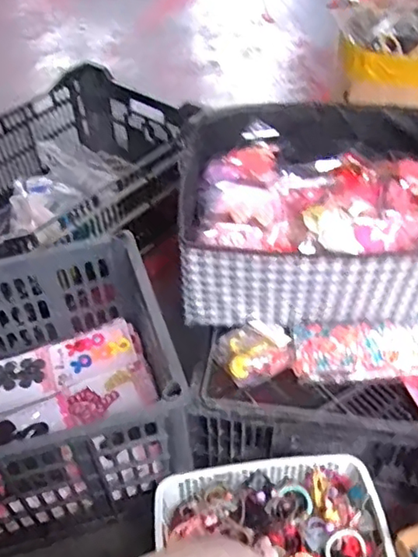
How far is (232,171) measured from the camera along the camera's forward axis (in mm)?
861

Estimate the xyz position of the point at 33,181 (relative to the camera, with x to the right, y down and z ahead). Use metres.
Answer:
(-0.385, -0.209, 1.280)

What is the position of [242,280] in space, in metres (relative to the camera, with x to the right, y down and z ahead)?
(0.044, 0.003, 0.751)

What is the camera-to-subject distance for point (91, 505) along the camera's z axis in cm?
81.2

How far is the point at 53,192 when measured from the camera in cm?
126.1

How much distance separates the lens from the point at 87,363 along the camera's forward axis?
94.1cm

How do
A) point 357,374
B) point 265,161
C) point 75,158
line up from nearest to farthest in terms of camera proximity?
point 357,374 → point 265,161 → point 75,158

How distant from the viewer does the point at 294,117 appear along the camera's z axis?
38.11 inches

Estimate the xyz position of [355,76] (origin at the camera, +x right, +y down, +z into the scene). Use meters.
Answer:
(0.321, -0.437, 1.324)

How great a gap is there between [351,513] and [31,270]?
23.50 inches

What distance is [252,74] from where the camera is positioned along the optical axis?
1.852m

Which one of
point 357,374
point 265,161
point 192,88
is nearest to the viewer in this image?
point 357,374

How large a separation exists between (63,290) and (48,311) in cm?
4.7

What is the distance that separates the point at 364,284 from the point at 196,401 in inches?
10.53

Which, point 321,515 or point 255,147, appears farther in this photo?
point 255,147

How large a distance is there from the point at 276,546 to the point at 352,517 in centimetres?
11.6

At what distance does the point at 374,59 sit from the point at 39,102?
29.36 inches

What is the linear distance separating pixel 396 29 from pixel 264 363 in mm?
981

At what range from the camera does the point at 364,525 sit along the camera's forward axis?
2.448 ft

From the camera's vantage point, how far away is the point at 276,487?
0.805 metres

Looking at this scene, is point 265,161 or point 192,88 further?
point 192,88

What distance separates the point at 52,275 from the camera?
3.021 feet

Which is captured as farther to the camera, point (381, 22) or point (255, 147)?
point (381, 22)
